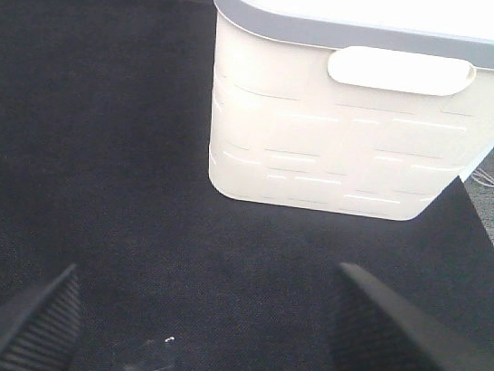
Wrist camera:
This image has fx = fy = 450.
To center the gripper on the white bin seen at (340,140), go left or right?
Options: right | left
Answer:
right
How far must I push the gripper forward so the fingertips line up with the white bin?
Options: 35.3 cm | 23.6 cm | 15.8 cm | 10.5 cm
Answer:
23.6 cm
